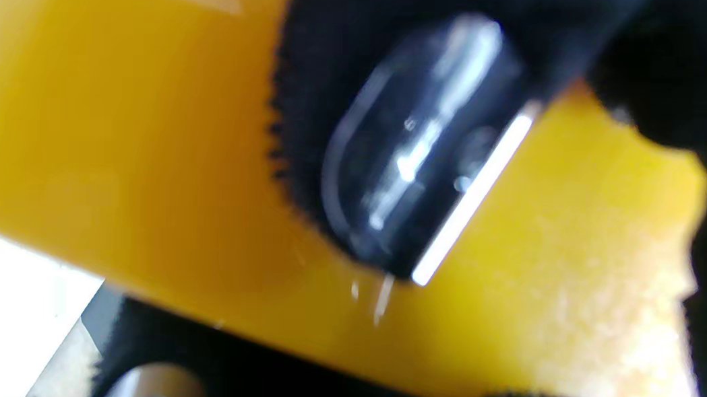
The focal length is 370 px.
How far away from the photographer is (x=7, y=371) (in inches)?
15.61

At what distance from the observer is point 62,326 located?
45.7cm

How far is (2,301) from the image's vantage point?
300mm

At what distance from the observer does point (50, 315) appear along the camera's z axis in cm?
40.8

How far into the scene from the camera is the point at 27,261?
0.971 ft

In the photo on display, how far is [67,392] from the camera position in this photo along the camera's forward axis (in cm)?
50.7

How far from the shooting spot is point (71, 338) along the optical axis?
1.655ft

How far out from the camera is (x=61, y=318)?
441 mm
